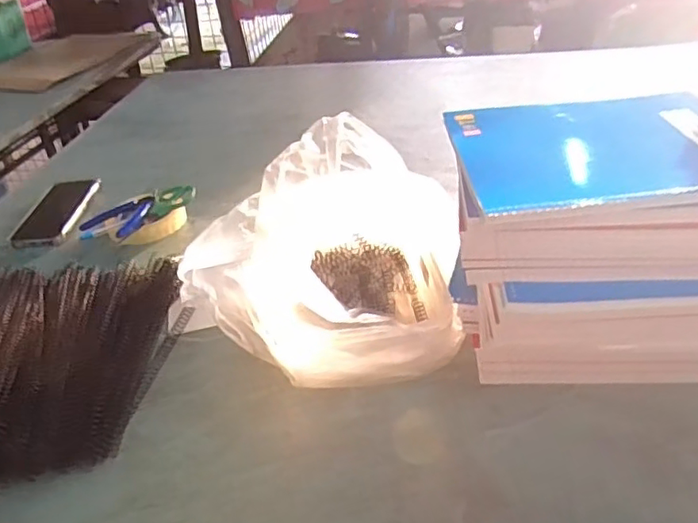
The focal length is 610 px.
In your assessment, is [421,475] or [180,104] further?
[180,104]

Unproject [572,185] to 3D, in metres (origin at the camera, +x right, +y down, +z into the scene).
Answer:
(0.196, -0.067, 0.540)

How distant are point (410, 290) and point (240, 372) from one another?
0.660 ft

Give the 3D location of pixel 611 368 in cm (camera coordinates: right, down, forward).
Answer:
(22.5, 9.2, 52.9)

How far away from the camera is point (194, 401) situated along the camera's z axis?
0.571 m

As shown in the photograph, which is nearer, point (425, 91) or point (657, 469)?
point (657, 469)

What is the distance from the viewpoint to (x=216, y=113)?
4.032 feet

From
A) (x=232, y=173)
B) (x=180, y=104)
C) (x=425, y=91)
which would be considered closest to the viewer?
(x=232, y=173)

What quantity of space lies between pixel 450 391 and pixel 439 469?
82mm

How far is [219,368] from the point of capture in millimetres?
609

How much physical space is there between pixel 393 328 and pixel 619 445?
19.8 centimetres

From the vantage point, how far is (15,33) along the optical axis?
2.447m

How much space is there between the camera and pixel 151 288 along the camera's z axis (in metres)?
0.686

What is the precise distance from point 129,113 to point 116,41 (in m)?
1.152

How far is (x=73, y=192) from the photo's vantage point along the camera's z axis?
3.117ft

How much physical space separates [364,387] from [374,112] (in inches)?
27.34

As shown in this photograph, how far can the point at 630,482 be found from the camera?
1.509 feet

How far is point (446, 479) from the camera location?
47.7 centimetres

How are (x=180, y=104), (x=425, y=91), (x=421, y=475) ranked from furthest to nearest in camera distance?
(x=180, y=104), (x=425, y=91), (x=421, y=475)

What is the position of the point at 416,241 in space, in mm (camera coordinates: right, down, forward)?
(79, -24, 713)

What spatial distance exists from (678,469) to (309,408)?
300 millimetres

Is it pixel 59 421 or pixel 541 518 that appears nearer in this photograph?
pixel 541 518

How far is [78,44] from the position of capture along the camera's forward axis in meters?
2.247
